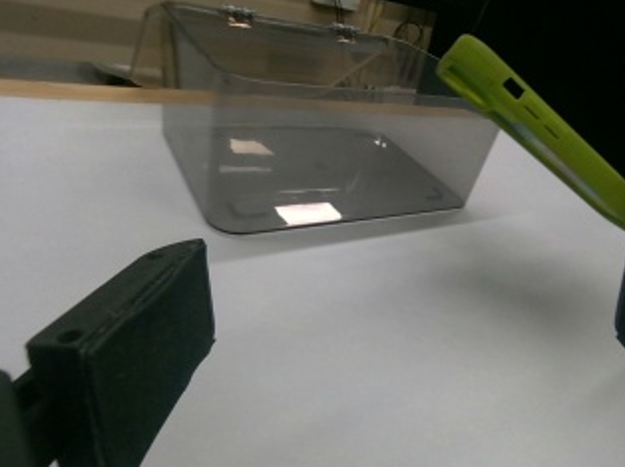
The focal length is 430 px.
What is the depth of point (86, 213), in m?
0.249
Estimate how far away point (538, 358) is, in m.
0.245
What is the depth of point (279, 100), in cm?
22.6
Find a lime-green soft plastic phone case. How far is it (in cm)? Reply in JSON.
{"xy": [474, 72], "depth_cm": 20.7}
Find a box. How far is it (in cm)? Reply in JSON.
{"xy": [323, 134], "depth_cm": 25.3}
